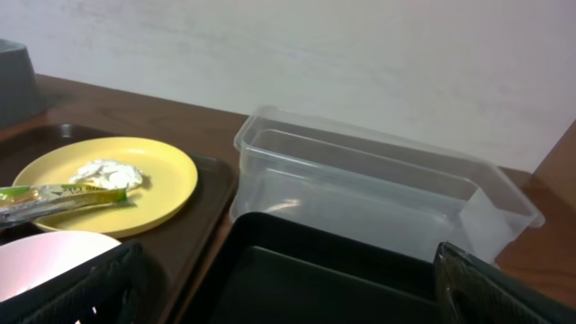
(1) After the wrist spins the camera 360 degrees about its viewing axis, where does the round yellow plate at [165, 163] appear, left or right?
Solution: left
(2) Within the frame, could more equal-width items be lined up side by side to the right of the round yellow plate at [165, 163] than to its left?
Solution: yes
